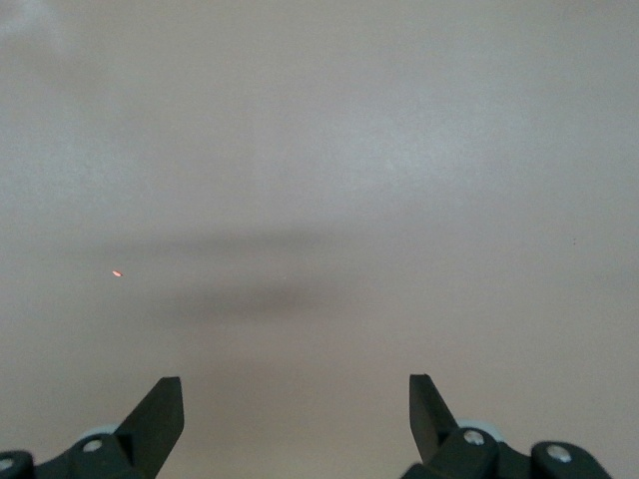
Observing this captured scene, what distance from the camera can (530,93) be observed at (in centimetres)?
54.4

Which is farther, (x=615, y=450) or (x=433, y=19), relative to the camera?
(x=615, y=450)

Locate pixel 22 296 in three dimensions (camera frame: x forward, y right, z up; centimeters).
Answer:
(62.6, -49.1, -9.1)

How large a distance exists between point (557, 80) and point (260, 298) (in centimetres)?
53.8

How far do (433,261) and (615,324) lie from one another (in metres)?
0.292

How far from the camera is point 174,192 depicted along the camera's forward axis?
1.941 ft

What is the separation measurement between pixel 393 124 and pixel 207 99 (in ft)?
0.912

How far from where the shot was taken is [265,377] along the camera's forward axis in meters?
0.622

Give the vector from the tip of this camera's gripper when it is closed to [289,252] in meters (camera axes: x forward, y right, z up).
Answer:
(0.430, -0.040, 0.042)

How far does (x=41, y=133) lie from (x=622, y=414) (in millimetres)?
1001

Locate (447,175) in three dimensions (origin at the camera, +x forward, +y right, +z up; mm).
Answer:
(565, 184, 97)

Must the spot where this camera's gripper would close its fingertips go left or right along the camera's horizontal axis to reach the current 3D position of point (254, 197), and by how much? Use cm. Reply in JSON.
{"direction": "left", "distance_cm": 9.2}

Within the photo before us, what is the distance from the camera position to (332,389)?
2.027 feet

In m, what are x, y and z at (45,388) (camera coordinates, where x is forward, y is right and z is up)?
(0.645, -0.466, -0.249)

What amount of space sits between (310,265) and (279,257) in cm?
4.9

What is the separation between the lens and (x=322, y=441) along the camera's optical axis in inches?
24.81

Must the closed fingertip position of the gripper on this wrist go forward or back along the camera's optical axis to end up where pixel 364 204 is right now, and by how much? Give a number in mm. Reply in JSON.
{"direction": "forward", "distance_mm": 414}

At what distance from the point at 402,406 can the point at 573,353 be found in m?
0.275

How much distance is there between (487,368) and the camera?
1.966 ft

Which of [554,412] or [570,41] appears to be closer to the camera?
[570,41]

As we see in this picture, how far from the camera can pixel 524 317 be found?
1.922 ft

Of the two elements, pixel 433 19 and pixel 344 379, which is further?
pixel 344 379

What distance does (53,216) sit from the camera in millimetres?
607

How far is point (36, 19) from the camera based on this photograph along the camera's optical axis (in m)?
0.570

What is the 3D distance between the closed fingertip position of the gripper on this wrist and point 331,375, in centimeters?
47.8
